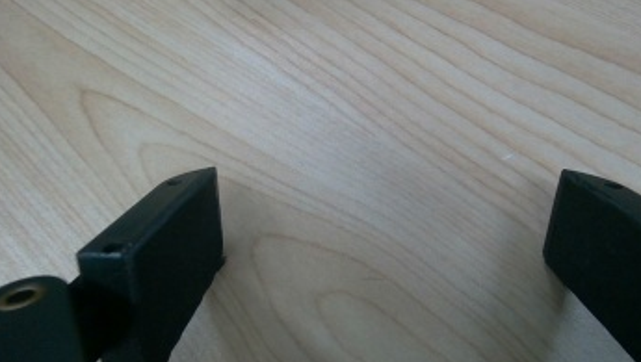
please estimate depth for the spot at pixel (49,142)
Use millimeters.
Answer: 126 mm
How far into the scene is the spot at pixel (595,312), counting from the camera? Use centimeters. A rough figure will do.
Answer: 8 cm
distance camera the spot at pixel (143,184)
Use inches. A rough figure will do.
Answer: 5 in
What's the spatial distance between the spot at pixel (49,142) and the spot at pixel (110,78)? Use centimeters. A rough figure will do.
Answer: 3 cm
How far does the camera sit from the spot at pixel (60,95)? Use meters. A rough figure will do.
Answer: 0.13 m
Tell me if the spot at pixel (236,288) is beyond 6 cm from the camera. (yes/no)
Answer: Yes
